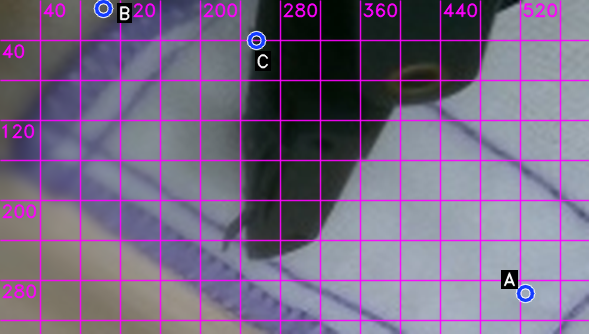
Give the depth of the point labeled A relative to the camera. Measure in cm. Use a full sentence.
The picture puts the point labeled A at a depth of 12.9 cm.
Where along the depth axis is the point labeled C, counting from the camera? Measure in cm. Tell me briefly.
The depth of the point labeled C is 9.9 cm.
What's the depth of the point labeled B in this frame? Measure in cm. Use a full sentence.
The distance from the camera to the point labeled B is 10.4 cm.
